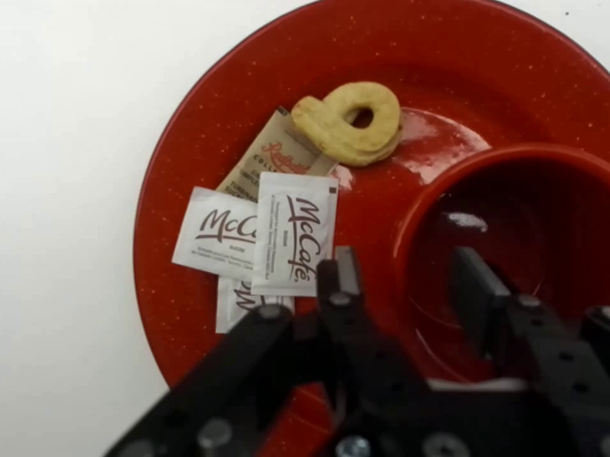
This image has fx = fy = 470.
What distance separates pixel (7,238) from pixel (357,101)? Give it in m. Digits only.
0.219
What's the range from the camera to pixel (7,238)? Give it in m. Digits only.
0.281
From this vantage point, how far off is pixel (589,245)? Give it in m. Digits only.
0.193
What distance separates pixel (357,101) from the camera? Give it in m. Digits only.
0.231
Is pixel (568,179) less than 0.12 m out from the lens?
no
Along the viewing direction, how far away is pixel (474,46)? Give it in m. Digits only.
0.221
Could you estimate how far pixel (589,356) is from the camera? Give it in m. Digits only.
0.097
